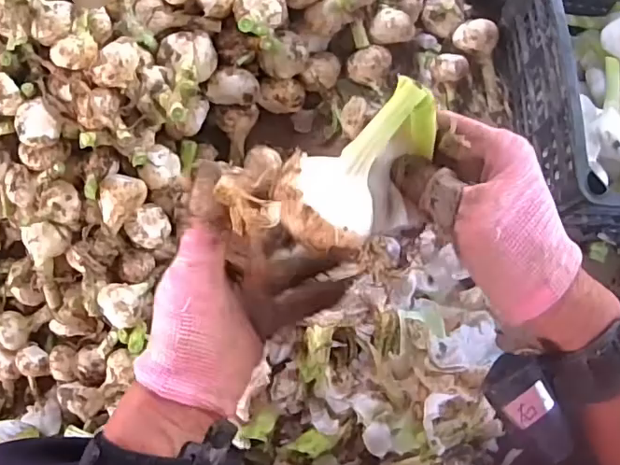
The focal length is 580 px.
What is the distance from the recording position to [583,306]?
27.9 centimetres

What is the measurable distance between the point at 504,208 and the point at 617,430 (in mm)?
149

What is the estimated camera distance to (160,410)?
27.7cm

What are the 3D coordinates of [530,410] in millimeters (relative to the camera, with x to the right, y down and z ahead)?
(126, 96, 293)

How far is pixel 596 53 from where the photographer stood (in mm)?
610

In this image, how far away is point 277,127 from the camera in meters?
0.714

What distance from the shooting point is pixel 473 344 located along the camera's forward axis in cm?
62.5

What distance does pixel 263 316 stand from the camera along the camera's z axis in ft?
1.112

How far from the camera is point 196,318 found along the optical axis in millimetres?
274

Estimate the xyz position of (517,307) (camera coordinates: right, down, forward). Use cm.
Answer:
(11.2, 3.9, 29.0)

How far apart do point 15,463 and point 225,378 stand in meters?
0.152

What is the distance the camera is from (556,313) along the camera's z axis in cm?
28.7

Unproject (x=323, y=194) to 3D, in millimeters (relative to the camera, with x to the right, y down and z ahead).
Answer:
(7, -19, 288)

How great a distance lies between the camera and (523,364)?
0.297 meters
